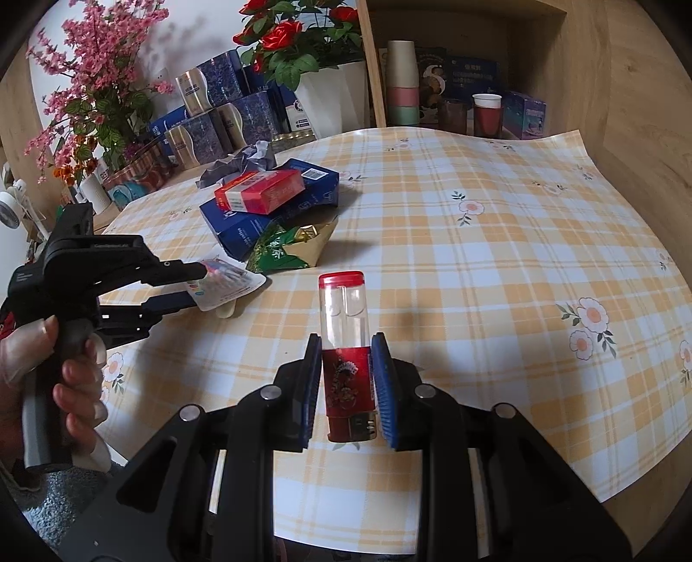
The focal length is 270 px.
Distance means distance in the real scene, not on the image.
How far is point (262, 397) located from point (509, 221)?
291mm

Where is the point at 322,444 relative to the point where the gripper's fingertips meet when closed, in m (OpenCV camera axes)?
(-0.016, 0.067, 0.012)

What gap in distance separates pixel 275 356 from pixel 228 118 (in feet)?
2.554

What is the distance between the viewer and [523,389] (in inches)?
5.44

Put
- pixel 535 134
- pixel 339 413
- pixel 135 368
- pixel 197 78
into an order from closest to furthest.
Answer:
pixel 339 413 → pixel 135 368 → pixel 535 134 → pixel 197 78

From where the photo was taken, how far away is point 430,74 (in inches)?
19.87

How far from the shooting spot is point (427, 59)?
1.553ft

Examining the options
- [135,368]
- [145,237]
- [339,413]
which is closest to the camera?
[339,413]

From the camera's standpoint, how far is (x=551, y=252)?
21.2cm

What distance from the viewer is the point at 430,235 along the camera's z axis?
0.840 ft

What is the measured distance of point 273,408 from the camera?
0.231 ft

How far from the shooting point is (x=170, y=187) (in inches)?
21.86

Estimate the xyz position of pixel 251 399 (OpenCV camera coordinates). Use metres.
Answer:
(-0.029, 0.037, 0.071)

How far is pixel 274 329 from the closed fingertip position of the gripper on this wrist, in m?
0.099

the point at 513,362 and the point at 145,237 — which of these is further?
the point at 145,237

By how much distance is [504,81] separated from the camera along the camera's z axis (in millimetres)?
523

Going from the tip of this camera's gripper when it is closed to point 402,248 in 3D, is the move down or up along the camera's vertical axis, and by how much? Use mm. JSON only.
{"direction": "up", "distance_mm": 63}

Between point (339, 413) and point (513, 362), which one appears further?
point (513, 362)

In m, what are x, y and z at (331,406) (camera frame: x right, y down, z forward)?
(-0.007, 0.059, 0.111)

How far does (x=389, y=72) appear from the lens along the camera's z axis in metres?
0.402

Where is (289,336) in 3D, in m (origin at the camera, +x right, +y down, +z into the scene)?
(-0.044, 0.046, 0.202)

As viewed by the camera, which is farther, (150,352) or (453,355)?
(150,352)

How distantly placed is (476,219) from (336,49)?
1.339ft

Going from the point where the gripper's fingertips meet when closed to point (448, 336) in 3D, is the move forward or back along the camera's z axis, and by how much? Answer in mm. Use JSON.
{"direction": "forward", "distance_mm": 50}

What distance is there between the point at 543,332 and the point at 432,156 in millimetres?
331

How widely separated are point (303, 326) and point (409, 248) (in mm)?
122

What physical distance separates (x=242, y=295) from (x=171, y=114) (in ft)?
3.114
